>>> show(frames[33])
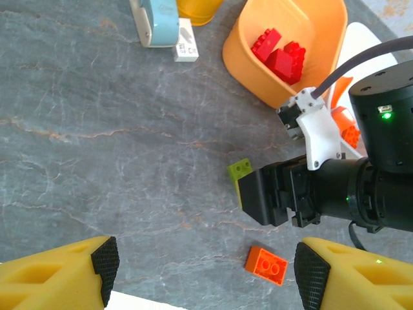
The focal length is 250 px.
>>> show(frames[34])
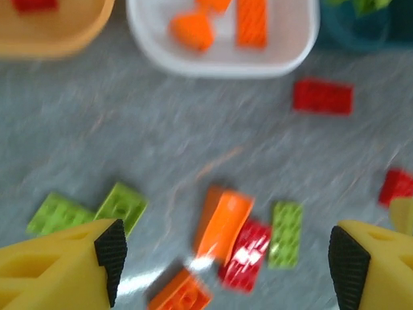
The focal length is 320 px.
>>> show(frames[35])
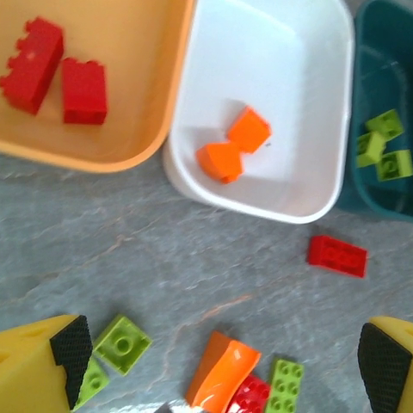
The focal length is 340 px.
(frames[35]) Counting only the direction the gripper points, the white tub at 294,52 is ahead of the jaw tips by 35.4 cm.
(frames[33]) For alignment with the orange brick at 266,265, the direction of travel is right.
